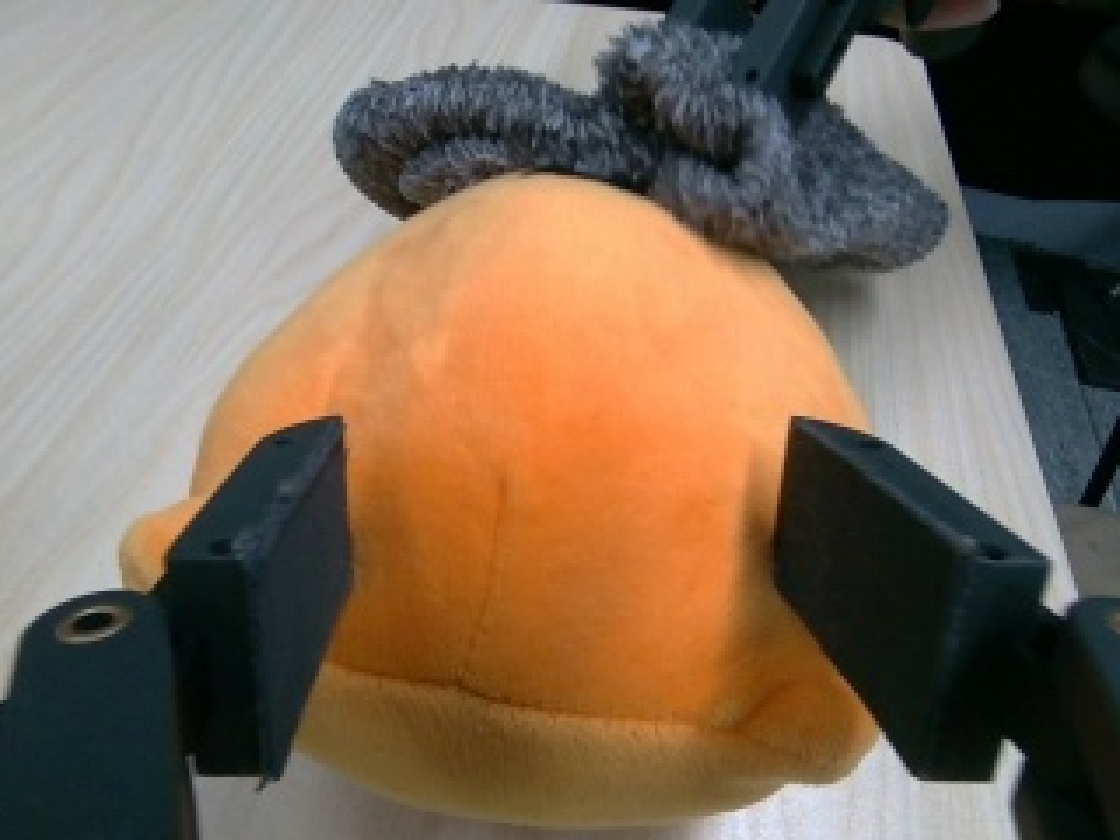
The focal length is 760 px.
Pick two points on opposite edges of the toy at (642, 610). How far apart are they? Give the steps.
Actual span ≈ 10.2 cm
Opposite edges: (312, 299), (824, 781)
Span in the image = √((824 − 312)² + (781 − 299)²) = 703 px
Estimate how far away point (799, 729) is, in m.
0.09
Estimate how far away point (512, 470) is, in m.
0.09
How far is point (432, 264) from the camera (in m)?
0.11
